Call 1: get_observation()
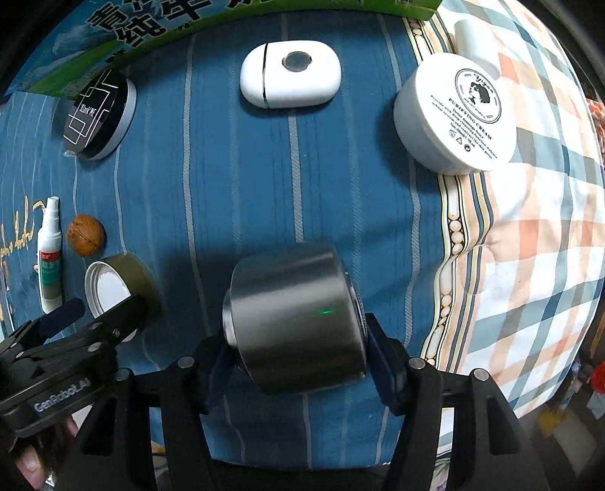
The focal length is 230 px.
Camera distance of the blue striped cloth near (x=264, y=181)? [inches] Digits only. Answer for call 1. 4.7
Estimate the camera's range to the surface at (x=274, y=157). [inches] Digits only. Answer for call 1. 4.5
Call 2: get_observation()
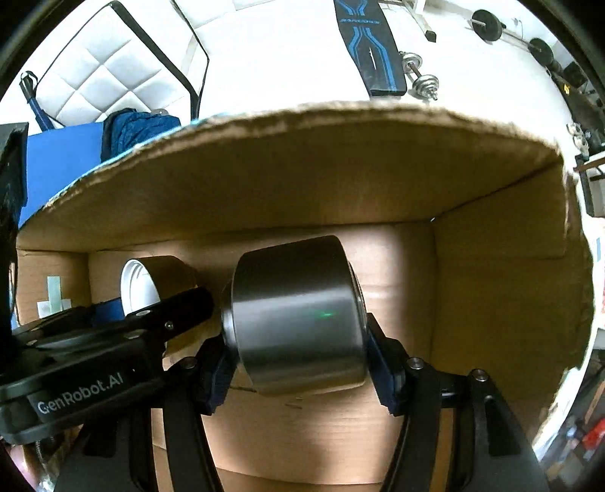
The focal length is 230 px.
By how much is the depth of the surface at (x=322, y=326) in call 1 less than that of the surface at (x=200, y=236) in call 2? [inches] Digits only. 2.6
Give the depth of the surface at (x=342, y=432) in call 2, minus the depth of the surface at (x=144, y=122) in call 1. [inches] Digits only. 0.9
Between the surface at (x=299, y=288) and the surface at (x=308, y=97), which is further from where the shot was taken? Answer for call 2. surface at (x=308, y=97)
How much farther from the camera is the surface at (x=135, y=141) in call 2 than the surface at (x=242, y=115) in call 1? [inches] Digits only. 12.3
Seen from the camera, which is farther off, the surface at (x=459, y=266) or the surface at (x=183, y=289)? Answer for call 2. surface at (x=183, y=289)
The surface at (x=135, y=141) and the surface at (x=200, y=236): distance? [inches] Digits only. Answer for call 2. 20.6
